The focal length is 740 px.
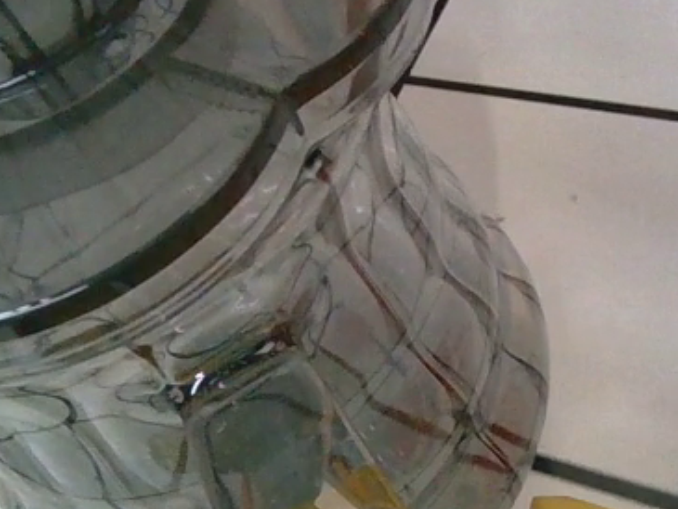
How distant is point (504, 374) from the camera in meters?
0.122

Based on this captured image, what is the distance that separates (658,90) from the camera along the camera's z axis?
0.191 metres

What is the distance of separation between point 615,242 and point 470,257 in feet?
0.204

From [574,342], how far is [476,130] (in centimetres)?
6.9

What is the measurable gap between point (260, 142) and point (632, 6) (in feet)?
0.596

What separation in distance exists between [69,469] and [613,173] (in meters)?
0.140

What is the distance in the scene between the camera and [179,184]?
69mm

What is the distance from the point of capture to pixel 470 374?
0.114 meters

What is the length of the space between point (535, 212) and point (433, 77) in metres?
0.059

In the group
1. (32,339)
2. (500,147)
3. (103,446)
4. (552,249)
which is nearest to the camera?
(32,339)

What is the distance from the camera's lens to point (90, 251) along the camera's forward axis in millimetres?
67

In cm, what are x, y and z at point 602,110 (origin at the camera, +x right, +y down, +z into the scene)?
(7.1, -3.9, 19.2)

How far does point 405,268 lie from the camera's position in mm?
102

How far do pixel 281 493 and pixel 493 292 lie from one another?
68 millimetres

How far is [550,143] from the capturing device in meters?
0.190

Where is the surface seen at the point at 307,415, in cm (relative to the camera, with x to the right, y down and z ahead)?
(-0.3, 1.6, 7.2)

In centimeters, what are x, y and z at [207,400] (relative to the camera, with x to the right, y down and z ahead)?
(-1.3, 1.4, 7.2)

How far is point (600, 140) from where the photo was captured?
7.32 inches

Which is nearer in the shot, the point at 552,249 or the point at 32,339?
the point at 32,339

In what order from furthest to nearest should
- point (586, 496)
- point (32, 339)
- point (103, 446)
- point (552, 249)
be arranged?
point (552, 249), point (586, 496), point (103, 446), point (32, 339)

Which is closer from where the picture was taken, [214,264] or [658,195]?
[214,264]

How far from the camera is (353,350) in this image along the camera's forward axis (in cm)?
9.1

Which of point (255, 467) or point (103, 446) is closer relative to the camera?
point (255, 467)
